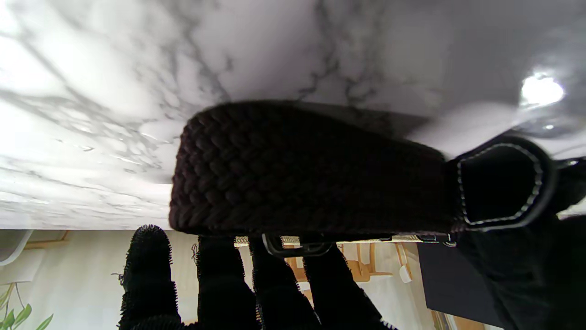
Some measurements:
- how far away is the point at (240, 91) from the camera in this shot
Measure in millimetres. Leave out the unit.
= 63
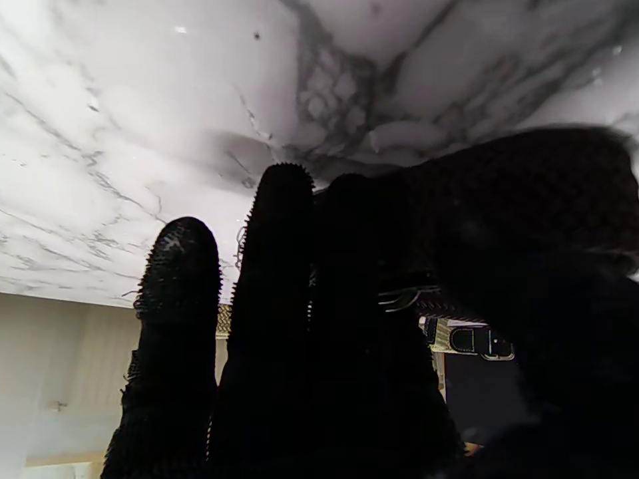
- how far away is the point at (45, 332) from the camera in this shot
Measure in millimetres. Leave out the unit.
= 460
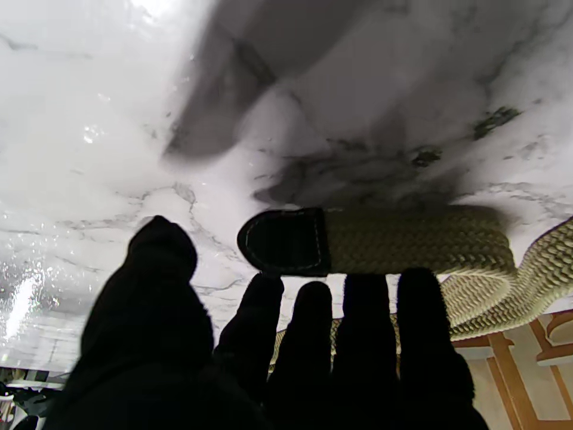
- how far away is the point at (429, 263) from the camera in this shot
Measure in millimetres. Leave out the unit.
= 131
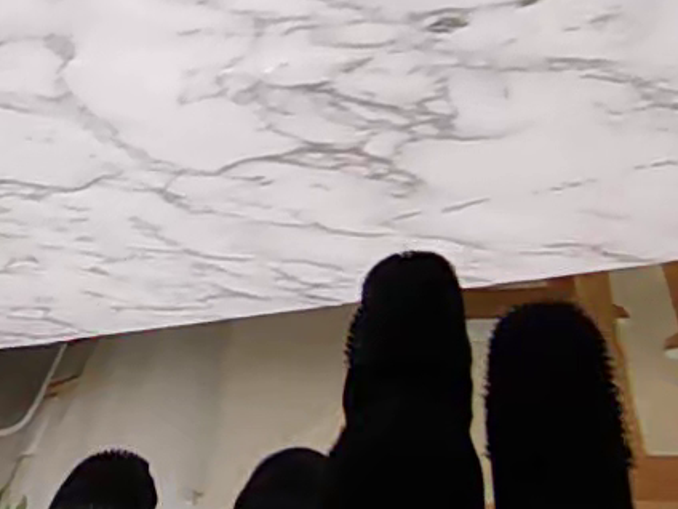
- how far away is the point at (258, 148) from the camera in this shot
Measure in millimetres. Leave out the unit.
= 303
